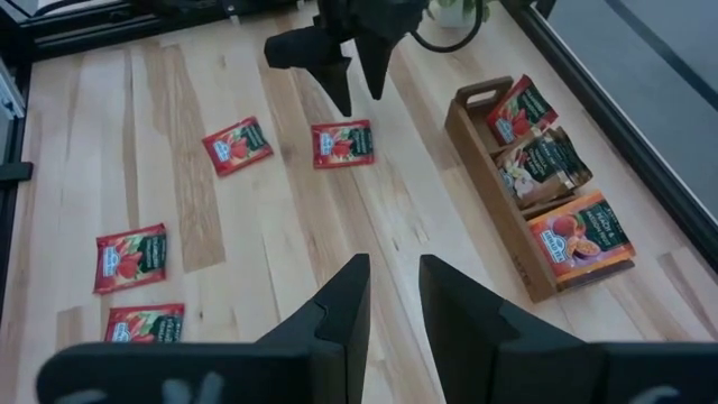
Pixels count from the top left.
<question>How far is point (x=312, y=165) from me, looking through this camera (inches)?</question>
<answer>17.7 in</answer>
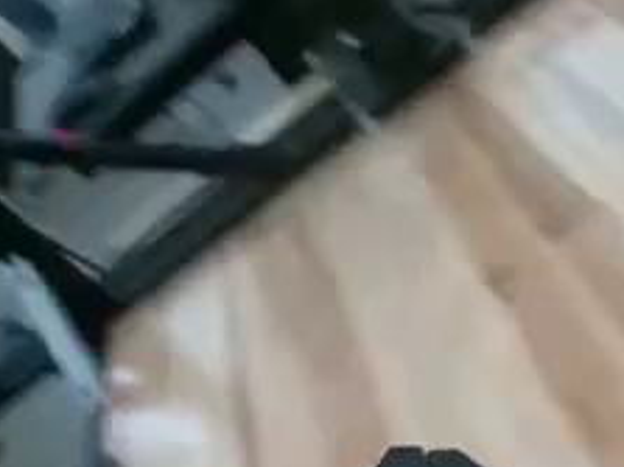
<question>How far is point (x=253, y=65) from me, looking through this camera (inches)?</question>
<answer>46.6 in</answer>
